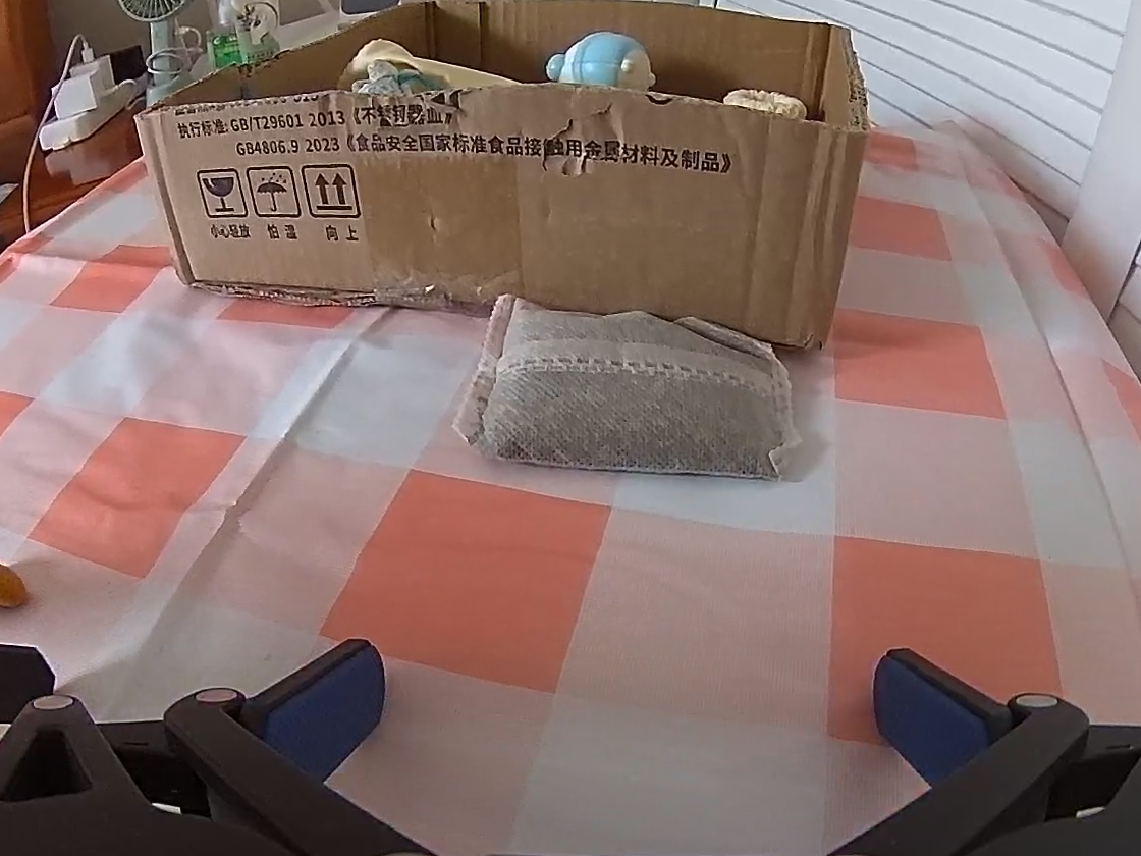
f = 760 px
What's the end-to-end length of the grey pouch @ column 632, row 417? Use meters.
0.089 m
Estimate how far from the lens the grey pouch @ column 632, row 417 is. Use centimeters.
19.2 cm
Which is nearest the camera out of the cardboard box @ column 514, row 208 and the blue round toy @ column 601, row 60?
the cardboard box
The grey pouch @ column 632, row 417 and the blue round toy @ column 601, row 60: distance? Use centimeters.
24.3 cm
